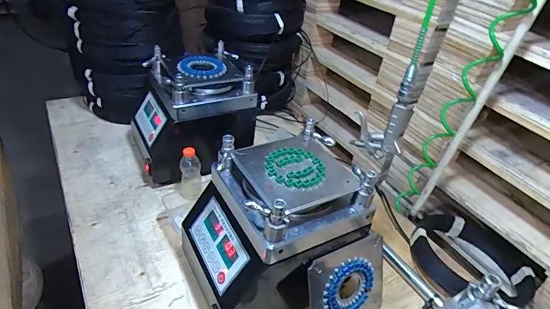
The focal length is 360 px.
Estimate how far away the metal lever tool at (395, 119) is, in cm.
62.0
